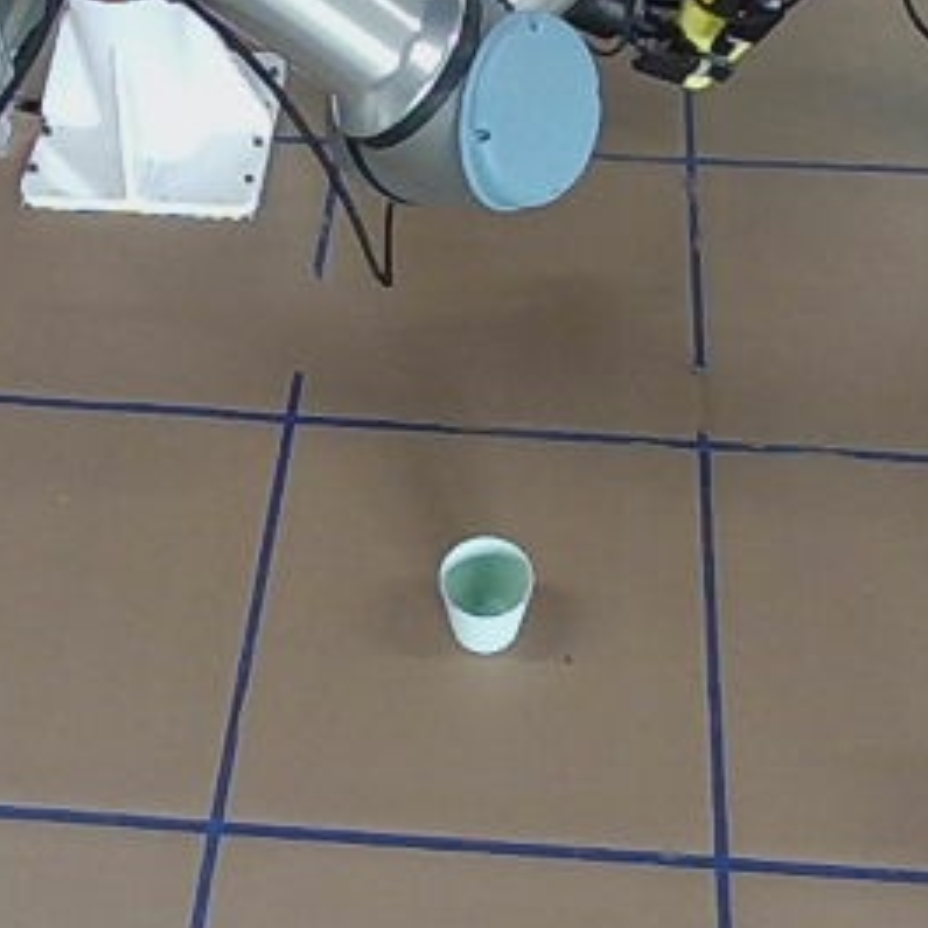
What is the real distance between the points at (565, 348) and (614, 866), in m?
0.527
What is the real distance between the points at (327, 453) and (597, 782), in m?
0.404
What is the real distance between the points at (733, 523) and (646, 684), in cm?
18.6
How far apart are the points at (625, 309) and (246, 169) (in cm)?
45.0
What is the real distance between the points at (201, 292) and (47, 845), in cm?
58.8
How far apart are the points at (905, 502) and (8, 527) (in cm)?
82.8
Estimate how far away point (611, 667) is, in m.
1.104
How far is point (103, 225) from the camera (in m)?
1.399
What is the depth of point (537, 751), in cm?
106.0
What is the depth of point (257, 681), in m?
1.095
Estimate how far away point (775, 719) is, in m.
1.077
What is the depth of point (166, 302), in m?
1.342
